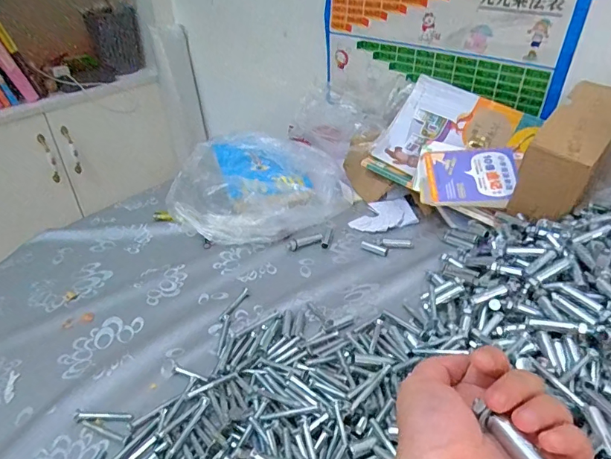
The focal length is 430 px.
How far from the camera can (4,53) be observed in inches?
43.58

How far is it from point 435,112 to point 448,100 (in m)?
0.028

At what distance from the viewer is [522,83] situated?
70.7cm

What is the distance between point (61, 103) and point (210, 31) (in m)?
0.469

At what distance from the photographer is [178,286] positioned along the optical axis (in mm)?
570

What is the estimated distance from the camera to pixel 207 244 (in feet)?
2.087

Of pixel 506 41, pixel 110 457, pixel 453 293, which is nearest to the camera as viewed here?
pixel 110 457

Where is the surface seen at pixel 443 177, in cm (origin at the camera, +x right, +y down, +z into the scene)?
(19.8, -7.4, 63.2)

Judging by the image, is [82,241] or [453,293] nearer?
[453,293]

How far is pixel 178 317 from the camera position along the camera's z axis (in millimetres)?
523

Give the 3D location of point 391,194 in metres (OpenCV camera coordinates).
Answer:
(0.139, -0.056, 0.708)

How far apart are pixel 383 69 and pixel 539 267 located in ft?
1.729

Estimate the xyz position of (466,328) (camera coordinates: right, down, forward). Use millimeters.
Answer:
(172, 106, 473)

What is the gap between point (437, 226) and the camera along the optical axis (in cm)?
66.6

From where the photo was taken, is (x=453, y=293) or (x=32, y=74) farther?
(x=32, y=74)

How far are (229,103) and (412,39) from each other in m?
0.703

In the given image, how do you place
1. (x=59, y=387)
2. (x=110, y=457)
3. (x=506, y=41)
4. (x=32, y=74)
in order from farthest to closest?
(x=32, y=74) > (x=506, y=41) > (x=59, y=387) > (x=110, y=457)

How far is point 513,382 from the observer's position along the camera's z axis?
0.754 feet

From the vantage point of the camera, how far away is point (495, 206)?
0.617 meters

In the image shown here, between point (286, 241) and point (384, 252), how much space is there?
0.140 m

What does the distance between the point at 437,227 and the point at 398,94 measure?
0.882ft

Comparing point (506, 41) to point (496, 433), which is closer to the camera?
point (496, 433)

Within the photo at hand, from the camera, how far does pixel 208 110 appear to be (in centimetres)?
138.8
